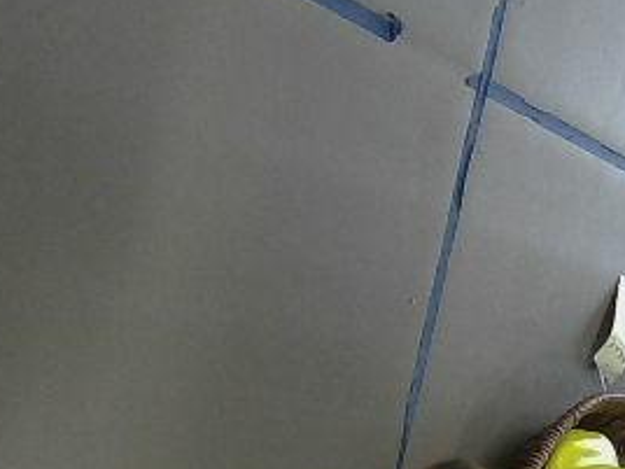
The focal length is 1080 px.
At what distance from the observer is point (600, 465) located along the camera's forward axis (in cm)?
67.9

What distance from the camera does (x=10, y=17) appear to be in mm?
395

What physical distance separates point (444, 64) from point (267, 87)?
14.1 cm

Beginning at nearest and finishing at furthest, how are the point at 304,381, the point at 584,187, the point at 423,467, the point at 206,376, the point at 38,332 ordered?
the point at 38,332, the point at 206,376, the point at 304,381, the point at 423,467, the point at 584,187

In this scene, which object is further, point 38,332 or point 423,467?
point 423,467

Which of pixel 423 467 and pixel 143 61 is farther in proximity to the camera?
pixel 423 467

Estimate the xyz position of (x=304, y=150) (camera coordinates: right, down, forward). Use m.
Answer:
(-0.004, -0.040, 0.521)

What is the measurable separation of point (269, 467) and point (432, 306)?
14.5 cm

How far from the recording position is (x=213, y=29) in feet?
1.53

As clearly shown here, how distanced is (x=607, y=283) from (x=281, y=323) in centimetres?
34.6

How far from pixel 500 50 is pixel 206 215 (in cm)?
24.5

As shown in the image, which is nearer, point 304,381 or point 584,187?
point 304,381

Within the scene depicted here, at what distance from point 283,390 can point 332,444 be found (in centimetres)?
5.3

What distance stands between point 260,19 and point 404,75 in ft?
0.37

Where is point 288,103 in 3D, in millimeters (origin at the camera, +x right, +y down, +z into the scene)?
(-11, -61, 509)

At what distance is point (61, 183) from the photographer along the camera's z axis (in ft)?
1.38

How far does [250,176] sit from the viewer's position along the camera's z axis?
1.629ft

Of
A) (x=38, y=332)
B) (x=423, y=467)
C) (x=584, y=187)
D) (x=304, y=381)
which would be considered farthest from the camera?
(x=584, y=187)

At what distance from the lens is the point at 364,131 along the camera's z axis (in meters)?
0.55

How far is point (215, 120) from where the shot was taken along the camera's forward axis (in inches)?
18.73

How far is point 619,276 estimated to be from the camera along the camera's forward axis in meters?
0.80

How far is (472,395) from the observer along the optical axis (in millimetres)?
664

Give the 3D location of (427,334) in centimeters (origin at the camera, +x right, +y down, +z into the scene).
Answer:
(6.6, 5.8, 62.1)
